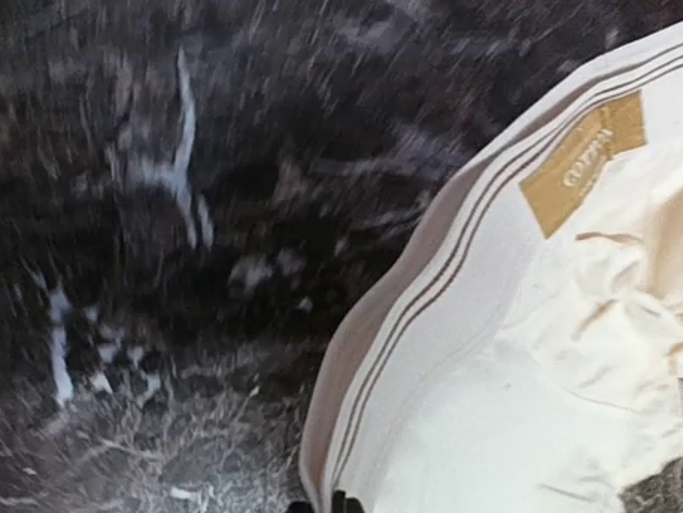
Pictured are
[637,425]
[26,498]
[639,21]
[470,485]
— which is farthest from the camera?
[639,21]

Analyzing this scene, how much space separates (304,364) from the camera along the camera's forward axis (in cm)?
17.9

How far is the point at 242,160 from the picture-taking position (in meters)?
0.175

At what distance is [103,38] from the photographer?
0.521ft

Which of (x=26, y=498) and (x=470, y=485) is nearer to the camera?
(x=26, y=498)

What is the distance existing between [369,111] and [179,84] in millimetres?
72

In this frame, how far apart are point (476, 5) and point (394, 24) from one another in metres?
0.049

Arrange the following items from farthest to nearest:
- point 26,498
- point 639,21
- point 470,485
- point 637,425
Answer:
point 639,21
point 637,425
point 470,485
point 26,498

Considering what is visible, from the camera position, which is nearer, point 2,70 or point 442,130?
point 2,70

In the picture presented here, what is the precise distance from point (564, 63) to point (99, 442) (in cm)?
26.8

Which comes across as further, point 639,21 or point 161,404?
point 639,21

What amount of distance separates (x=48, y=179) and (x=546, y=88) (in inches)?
8.69

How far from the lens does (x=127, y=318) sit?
0.520 ft

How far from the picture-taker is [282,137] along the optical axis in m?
0.180

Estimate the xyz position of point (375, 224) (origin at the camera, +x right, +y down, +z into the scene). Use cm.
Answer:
(1.3, -1.2, 19.1)

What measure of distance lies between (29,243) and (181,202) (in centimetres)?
5.5

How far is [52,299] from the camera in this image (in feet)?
0.492

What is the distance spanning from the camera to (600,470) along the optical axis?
0.224 m

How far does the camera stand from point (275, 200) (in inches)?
7.02

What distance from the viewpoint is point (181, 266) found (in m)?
0.166

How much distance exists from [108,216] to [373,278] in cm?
9.7

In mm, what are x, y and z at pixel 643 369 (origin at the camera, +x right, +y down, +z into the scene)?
(153, 57, 225)

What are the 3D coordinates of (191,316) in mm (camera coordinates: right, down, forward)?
(-50, 20, 166)
